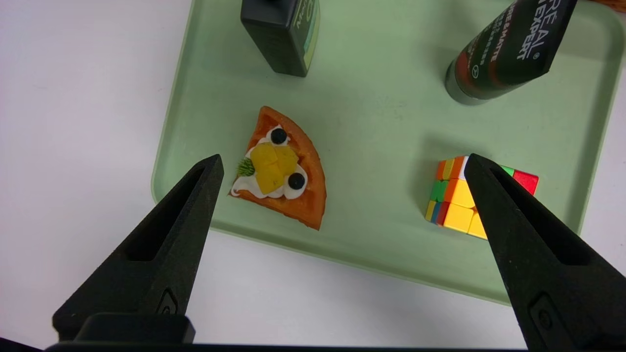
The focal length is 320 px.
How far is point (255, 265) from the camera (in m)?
0.302
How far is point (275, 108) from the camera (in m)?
0.299
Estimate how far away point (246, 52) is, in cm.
30.2
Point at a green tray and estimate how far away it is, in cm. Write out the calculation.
Pixel: (371, 122)
Edges: (179, 59), (596, 166)
Apparent size = sqrt((596 - 179)^2 + (166 - 59)^2) = 431 px
Physical size ≈ 38.5 cm
Depth = focal length * physical size / apparent size = 320 * 38.5 / 431 = 28.6 cm
